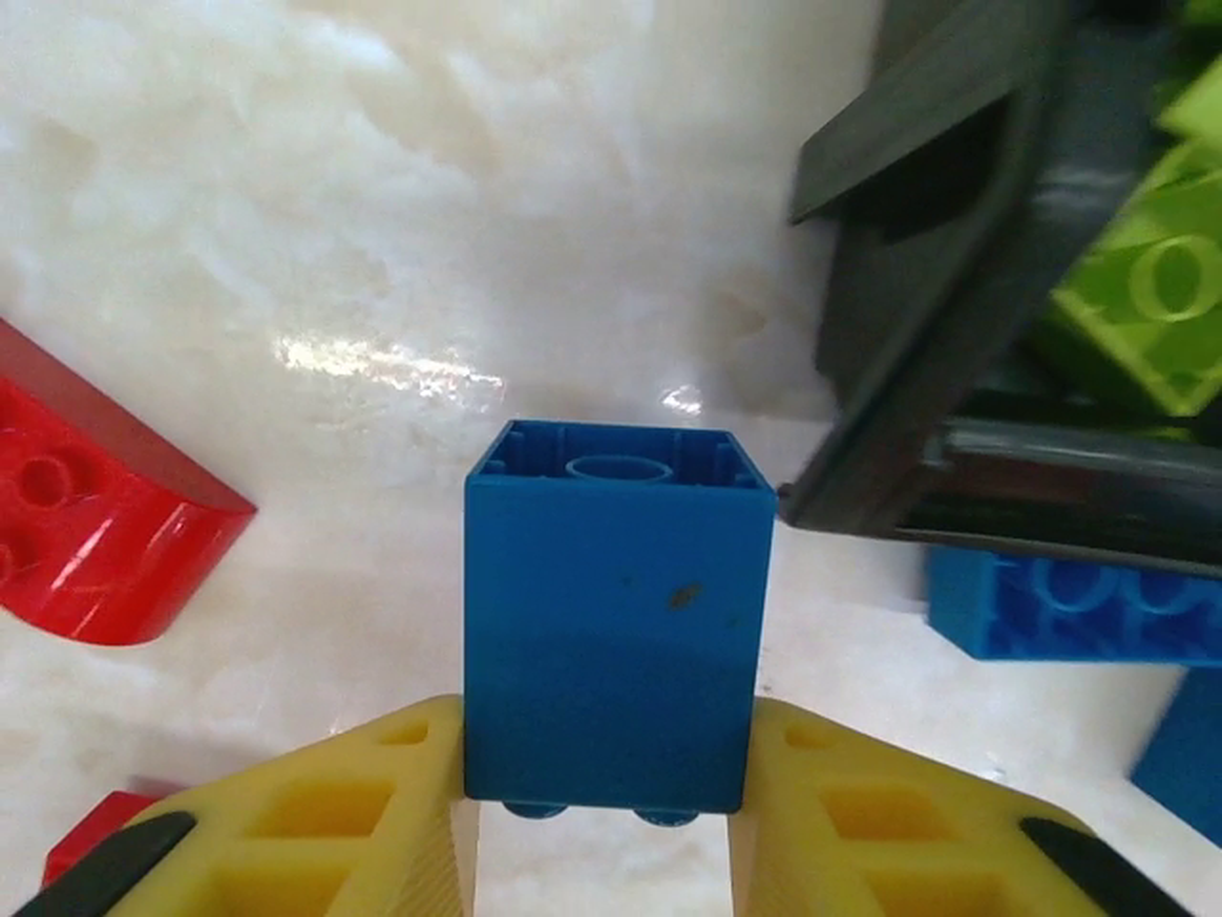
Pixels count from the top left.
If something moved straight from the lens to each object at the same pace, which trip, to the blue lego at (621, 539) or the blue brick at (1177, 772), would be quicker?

the blue lego

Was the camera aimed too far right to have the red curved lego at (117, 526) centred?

yes

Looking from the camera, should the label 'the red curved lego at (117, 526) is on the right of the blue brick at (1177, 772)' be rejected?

yes

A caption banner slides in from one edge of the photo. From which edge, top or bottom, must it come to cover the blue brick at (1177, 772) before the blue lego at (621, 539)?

bottom

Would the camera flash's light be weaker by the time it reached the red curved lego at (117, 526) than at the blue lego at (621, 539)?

yes

